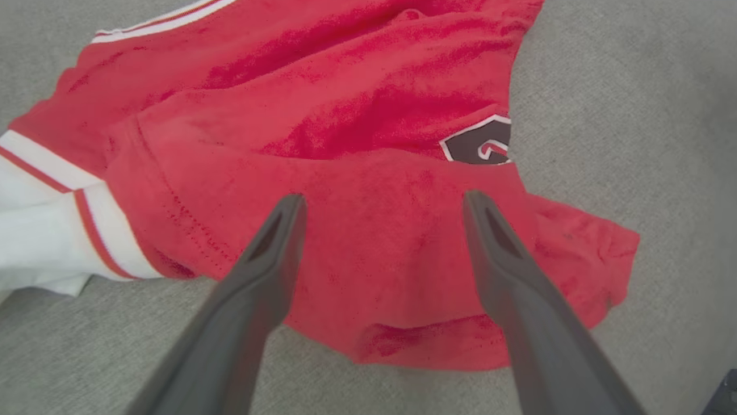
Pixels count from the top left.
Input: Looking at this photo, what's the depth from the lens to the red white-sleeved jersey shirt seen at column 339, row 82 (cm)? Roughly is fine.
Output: 20 centimeters
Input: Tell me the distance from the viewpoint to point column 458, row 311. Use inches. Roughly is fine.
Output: 6 inches
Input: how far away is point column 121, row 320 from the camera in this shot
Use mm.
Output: 178 millimeters
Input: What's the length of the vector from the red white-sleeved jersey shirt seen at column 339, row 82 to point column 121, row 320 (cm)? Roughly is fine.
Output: 15 centimeters
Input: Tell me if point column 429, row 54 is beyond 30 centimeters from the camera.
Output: nope
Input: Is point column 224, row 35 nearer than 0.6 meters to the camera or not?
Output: yep
